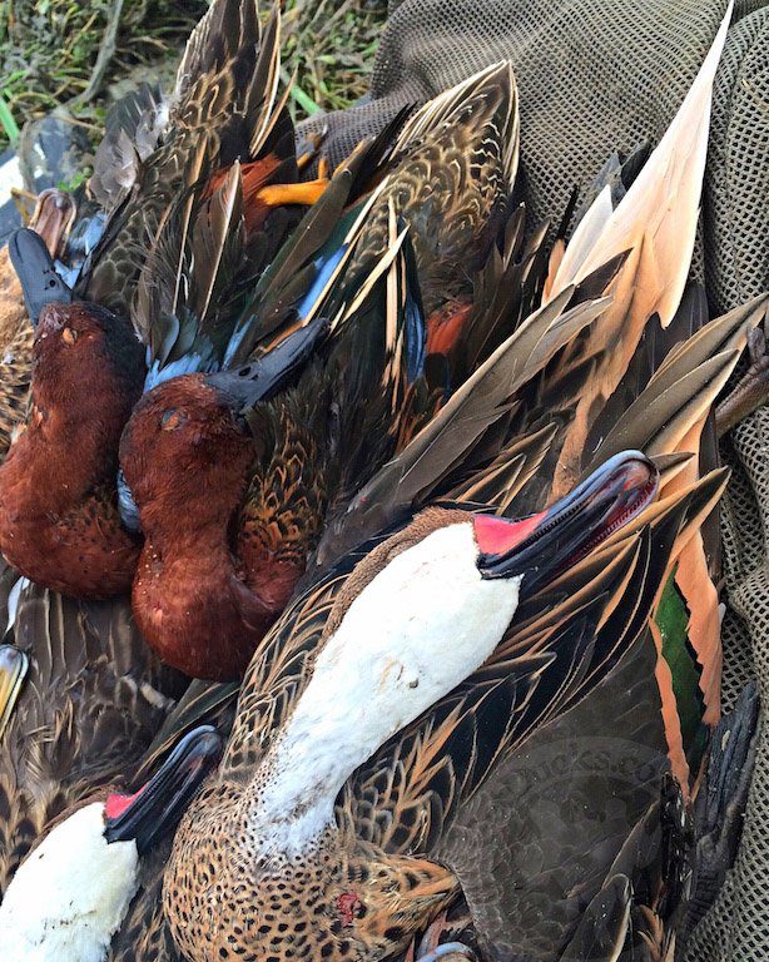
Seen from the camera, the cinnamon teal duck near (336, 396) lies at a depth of 45.7 cm.
